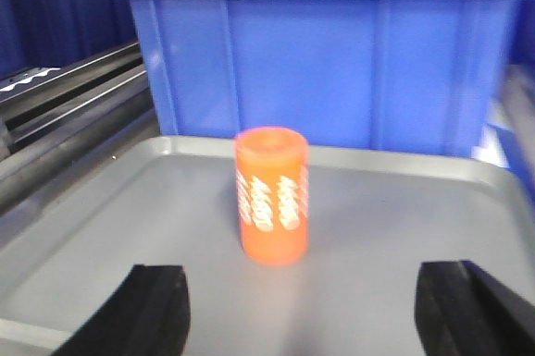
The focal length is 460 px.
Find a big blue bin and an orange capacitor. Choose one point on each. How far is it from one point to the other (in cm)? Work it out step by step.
Big blue bin: at (370, 63), depth ≈ 40.4 cm
Orange capacitor: at (273, 196), depth ≈ 29.1 cm
Gap in the image plane ≈ 13.7 cm
Depth gap = 40.4 − 29.1 = 11.3 cm
Total distance = √(gap in the image plane² + depth gap²) = √(13.7² + 11.3²) = 17.8 cm
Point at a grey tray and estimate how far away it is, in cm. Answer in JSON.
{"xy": [444, 211], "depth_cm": 36.6}
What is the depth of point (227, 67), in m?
0.431
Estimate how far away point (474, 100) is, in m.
0.405
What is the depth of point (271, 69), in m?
0.425
